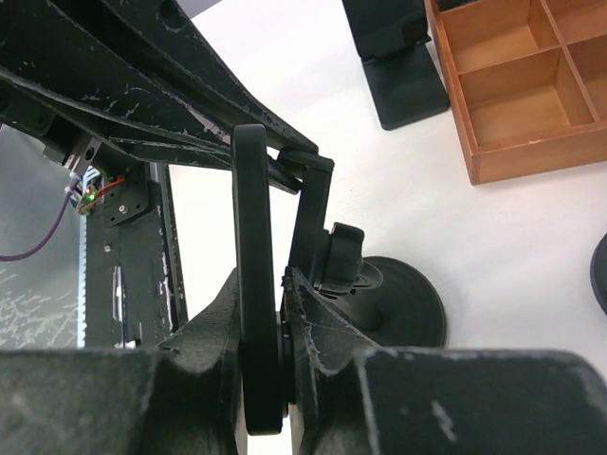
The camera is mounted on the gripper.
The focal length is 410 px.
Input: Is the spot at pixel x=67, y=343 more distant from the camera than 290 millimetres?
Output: yes
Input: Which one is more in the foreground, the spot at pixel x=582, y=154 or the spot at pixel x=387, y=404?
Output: the spot at pixel x=387, y=404
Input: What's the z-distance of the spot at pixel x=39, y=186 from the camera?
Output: around 611 millimetres
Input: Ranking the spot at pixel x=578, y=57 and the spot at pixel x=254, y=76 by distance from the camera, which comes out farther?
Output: the spot at pixel x=254, y=76
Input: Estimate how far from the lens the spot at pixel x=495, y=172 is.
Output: around 359 millimetres
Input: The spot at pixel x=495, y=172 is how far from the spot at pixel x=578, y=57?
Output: around 119 millimetres
